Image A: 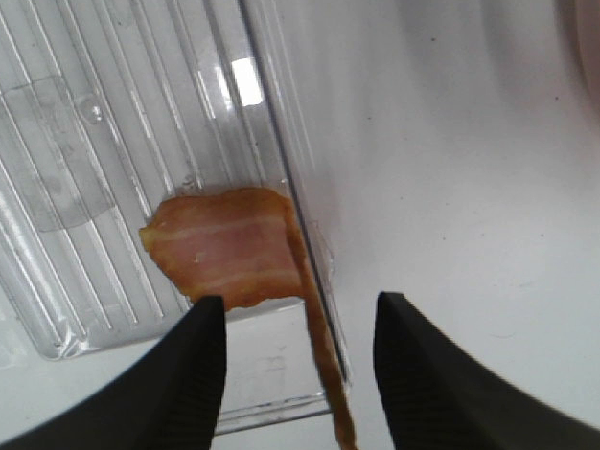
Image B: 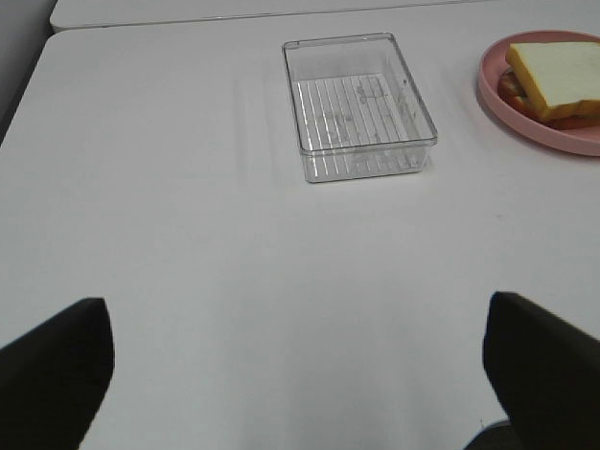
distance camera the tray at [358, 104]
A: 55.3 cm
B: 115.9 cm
A

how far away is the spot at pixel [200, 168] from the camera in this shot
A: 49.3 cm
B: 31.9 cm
A

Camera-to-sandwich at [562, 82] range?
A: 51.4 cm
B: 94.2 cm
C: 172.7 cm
A

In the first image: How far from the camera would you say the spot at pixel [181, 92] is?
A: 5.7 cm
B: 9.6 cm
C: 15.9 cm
C

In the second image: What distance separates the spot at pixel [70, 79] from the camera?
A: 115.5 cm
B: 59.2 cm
B

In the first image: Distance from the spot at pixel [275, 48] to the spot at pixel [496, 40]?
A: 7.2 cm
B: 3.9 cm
A

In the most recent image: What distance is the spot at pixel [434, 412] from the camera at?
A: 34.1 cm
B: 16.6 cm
A

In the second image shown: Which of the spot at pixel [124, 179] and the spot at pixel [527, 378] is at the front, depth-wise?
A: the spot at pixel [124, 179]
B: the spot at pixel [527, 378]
B

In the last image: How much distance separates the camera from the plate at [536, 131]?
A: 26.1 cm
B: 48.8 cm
B

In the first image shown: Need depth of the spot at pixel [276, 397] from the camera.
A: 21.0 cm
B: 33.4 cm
A

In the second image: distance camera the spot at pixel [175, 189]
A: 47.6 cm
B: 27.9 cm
A

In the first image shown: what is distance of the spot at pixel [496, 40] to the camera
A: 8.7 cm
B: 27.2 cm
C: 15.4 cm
C

